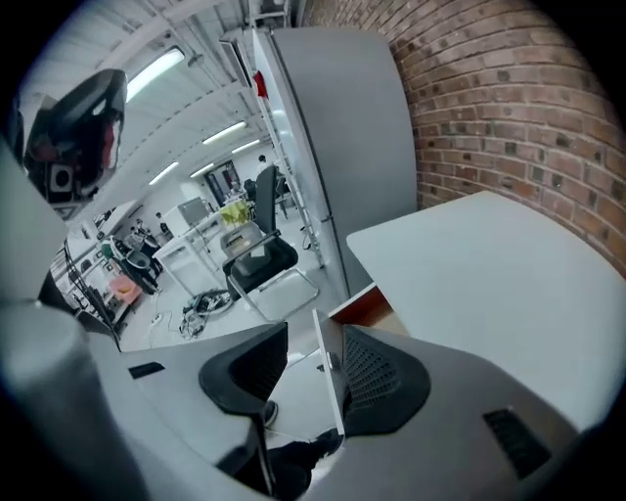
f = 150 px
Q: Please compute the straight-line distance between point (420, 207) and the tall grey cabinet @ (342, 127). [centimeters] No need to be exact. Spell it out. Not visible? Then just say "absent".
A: Sixty-three centimetres
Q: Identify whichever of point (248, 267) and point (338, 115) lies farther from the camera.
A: Point (248, 267)
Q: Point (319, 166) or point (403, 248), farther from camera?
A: Point (319, 166)
